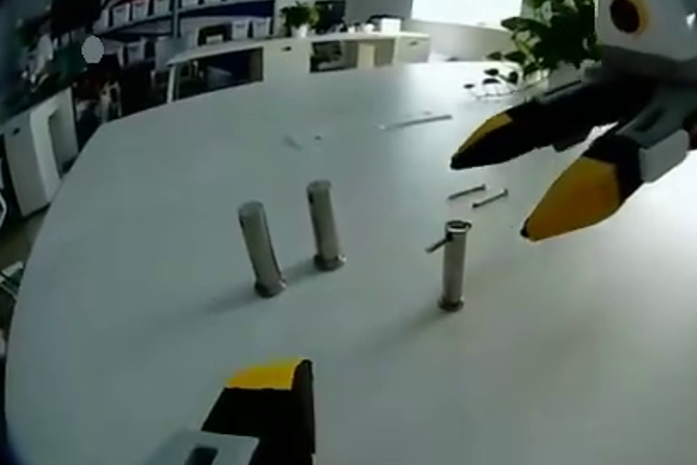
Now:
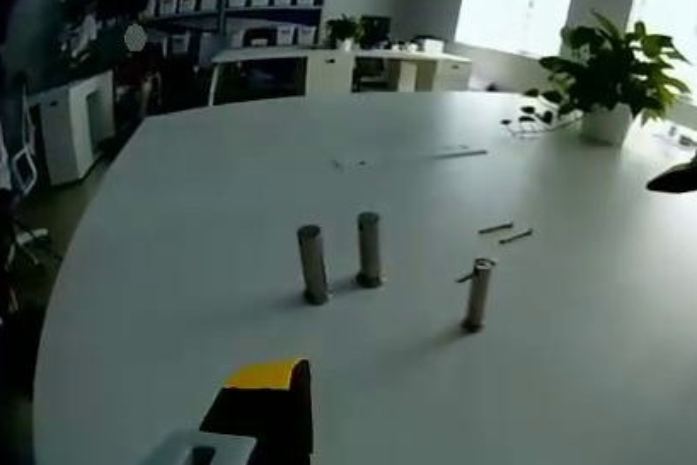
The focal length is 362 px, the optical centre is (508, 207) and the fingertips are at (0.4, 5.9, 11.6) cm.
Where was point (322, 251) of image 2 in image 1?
[268, 233]
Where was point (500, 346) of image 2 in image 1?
[485, 323]
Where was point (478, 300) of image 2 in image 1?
[454, 272]
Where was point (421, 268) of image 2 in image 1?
[387, 242]
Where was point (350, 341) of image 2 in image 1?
[316, 333]
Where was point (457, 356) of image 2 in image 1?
[437, 339]
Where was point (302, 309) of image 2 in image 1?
[255, 302]
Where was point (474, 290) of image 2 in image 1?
[449, 260]
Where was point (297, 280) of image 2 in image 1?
[247, 270]
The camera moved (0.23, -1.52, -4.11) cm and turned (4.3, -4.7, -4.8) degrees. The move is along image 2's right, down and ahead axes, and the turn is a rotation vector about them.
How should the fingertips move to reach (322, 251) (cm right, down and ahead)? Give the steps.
Same point in image 1: (268, 233)
Lens distortion: too large to triangulate
Depth ≈ 25.3 cm
Right of the camera ≈ -14.5 cm
Down from the camera ≈ 3.4 cm
From the fingertips = (right, down, depth) - fingertips = (-14.5, 3.4, 25.3) - (0.4, 5.9, 11.6) = (-14.9, -2.5, 13.7) cm
Is that point where the fingertips would close? no
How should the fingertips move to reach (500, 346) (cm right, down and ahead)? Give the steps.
Same point in image 1: (485, 323)
Lens distortion: small
Corrected for the turn = (485, 323) rotated by (-4.3, 4.7, 4.8) degrees = (503, 352)
Disparity in y = 352 - 346 = 6 px, too small to triangulate
Depth ≈ 26.7 cm
Right of the camera ≈ -0.7 cm
Down from the camera ≈ 10.8 cm
From the fingertips = (right, down, depth) - fingertips = (-0.7, 10.8, 26.7) - (0.4, 5.9, 11.6) = (-1.1, 4.9, 15.1) cm
Is that point where the fingertips would close? no
